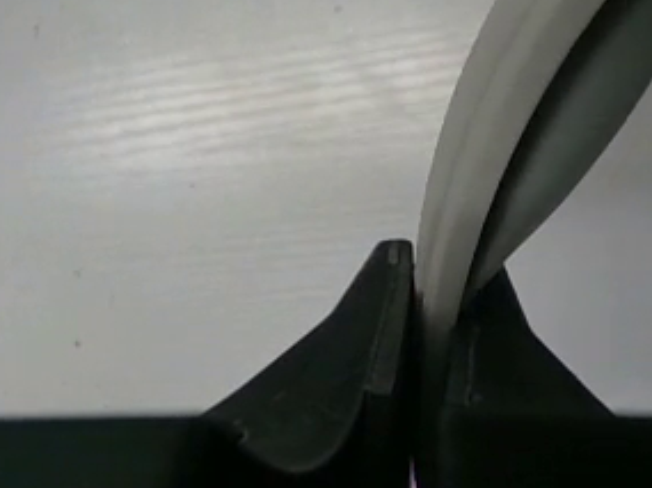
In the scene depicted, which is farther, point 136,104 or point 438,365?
point 136,104

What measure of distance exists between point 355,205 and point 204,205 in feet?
0.20

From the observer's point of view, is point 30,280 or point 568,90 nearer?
point 568,90

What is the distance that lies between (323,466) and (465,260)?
5.5 cm

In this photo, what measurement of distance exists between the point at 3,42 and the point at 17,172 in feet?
0.17

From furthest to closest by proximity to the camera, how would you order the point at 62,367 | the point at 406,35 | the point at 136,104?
1. the point at 62,367
2. the point at 136,104
3. the point at 406,35

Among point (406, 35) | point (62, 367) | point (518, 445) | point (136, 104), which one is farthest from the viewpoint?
point (62, 367)

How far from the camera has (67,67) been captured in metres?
0.37

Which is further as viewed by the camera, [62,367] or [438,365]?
[62,367]

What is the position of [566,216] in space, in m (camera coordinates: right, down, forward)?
(0.093, -0.010, 0.338)

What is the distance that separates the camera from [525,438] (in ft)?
0.11

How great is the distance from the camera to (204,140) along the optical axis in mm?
362

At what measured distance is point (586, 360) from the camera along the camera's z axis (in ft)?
1.14

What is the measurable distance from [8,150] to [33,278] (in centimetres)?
5.2

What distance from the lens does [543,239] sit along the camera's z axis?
1.121ft

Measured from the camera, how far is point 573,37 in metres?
0.10

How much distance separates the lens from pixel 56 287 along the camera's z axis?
385 mm

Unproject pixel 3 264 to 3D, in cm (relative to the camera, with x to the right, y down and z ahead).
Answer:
(-12.7, 0.7, 38.7)

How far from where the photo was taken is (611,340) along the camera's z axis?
13.49 inches

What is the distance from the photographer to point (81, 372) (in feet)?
1.27

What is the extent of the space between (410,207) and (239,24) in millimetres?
97

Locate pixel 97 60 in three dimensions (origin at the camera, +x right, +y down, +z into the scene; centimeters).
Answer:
(-8.8, -7.2, 36.6)

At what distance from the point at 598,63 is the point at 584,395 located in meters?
0.04
